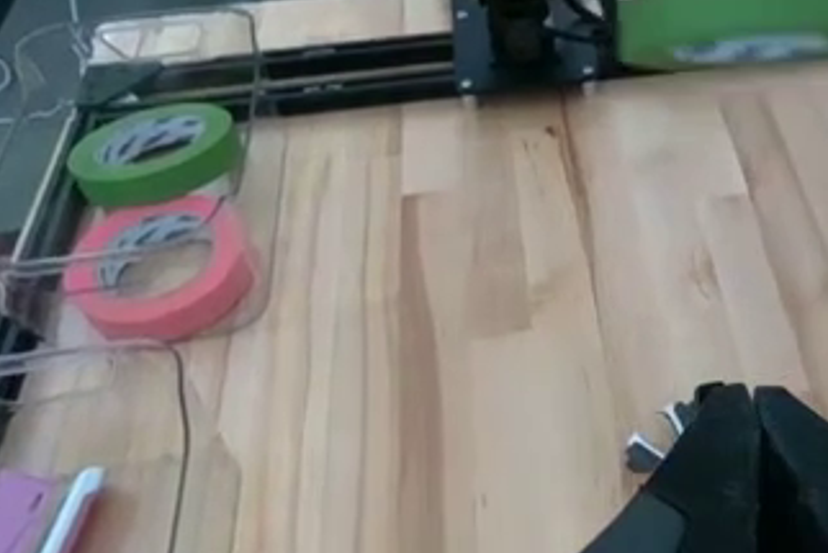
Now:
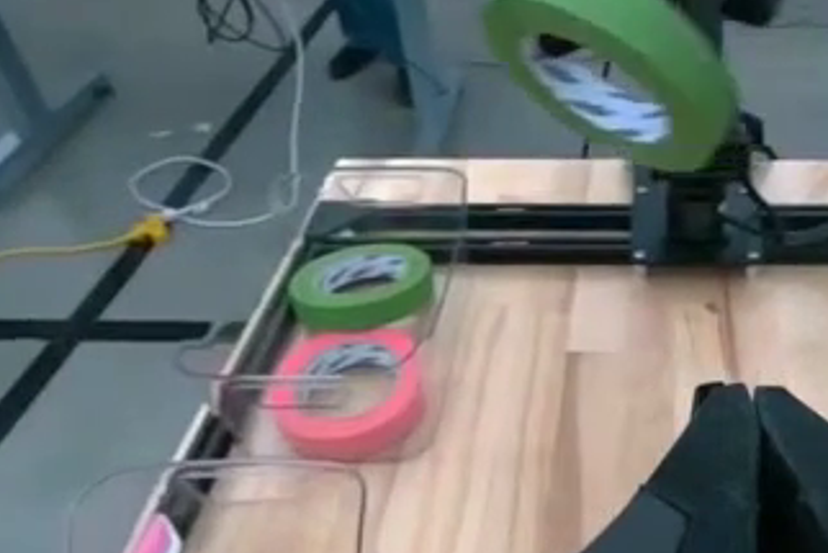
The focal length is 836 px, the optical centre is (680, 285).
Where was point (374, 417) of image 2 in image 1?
[193, 291]
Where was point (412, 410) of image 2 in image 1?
[237, 278]
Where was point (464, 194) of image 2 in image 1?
[254, 38]
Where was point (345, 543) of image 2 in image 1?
[178, 425]
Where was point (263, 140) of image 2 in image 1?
[38, 18]
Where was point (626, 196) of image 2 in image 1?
[445, 23]
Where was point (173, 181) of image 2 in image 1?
out of view
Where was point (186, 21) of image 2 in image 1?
out of view
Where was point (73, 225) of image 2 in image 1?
out of view
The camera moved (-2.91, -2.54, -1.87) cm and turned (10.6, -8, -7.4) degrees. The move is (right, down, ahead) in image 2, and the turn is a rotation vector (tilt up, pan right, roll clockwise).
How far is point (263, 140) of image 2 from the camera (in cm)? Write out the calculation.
Same point in image 1: (38, 18)
Lens distortion: too large to triangulate
Estimated depth ≈ 258.1 cm
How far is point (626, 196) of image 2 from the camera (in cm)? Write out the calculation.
Same point in image 1: (445, 23)
Lens distortion: small
Without the rotation = (445, 23) rotated by (-10.6, 8, 7.4) degrees = (597, 171)
Parallax in x = 597 - 626 = -29 px
Pixels from centre = 597 - 680 = -83 px
Depth = (focal length × move right - pixels from centre × move ahead) / parallax = (836 × (-2.91) - (-83) × (-1.87)) / (-29) = (-2432.76 - 155.21) / (-29) = -2587.97 / (-29) = 89.2 cm
